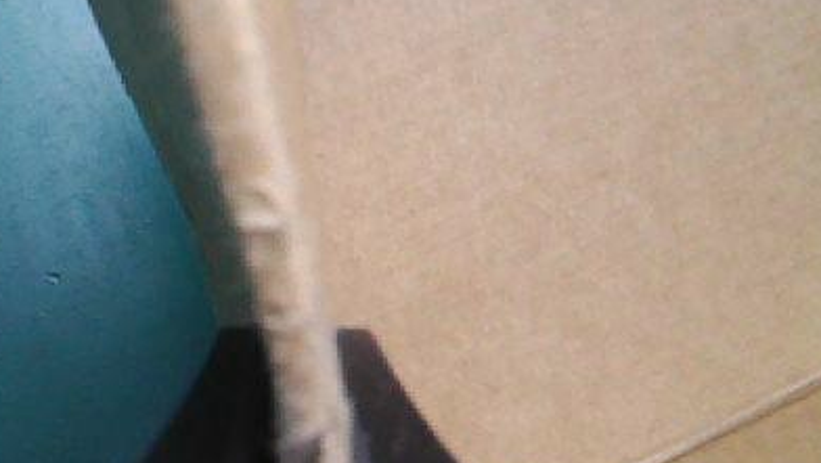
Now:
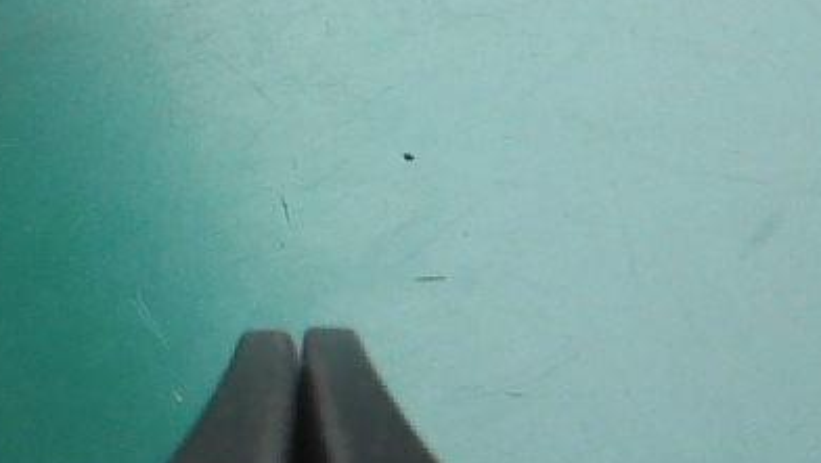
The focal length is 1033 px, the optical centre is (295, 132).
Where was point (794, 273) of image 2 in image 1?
out of view
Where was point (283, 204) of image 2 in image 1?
out of view
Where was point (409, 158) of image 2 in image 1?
out of view
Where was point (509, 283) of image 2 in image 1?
out of view
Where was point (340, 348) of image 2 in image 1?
on the gripper
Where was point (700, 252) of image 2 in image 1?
out of view
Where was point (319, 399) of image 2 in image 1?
on the gripper
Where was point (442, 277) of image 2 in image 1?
out of view
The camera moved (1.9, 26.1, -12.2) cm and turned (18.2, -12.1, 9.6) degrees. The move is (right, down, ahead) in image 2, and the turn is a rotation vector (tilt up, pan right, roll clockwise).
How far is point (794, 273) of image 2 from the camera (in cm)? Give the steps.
Match in image 1: out of view, so can't triangulate
Depth by eye ≈ 30.0 cm
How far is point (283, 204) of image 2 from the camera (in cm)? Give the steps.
Match in image 1: out of view, so can't triangulate
Depth by eye ≈ 32.6 cm
